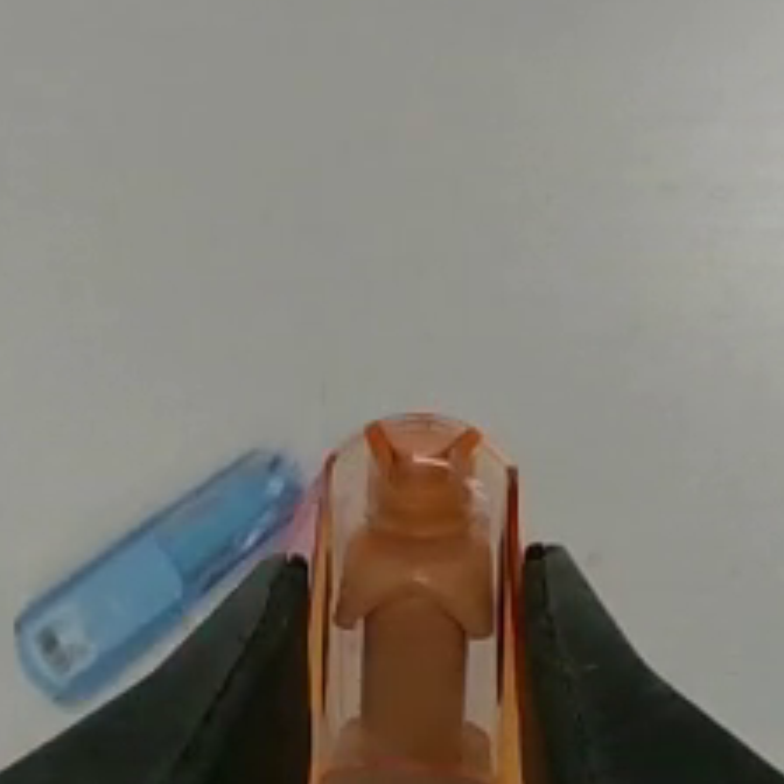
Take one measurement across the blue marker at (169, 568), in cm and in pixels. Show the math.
Real size ≈ 8.5 cm
Edges: (28, 675), (296, 473)
Apparent size = sqrt((296 - 28)^2 + (675 - 473)^2) = 336 px
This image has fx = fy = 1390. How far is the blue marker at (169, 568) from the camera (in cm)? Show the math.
Depth = focal length * real size / apparent size = 1390 * 8.5 / 336 = 35.2 cm
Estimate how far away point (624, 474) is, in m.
0.332
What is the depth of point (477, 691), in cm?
14.8
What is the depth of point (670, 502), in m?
0.328
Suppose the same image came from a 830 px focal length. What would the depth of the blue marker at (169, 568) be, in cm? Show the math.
Depth = focal length * real size / apparent size = 830 * 8.5 / 336 = 21.0 cm
